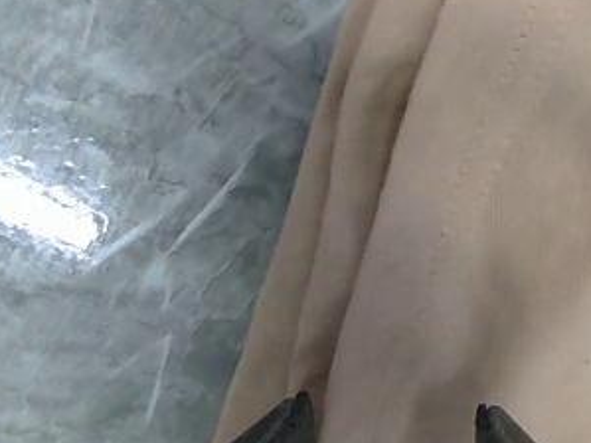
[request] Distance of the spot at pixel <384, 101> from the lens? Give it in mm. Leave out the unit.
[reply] 145
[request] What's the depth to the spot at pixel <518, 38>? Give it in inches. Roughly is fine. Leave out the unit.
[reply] 6
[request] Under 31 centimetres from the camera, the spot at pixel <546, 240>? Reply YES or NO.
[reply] YES
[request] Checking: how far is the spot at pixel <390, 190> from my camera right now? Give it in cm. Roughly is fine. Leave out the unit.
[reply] 15
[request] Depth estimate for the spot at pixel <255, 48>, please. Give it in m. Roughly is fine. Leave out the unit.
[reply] 0.14
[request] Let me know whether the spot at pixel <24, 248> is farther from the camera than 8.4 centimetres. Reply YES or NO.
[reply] YES
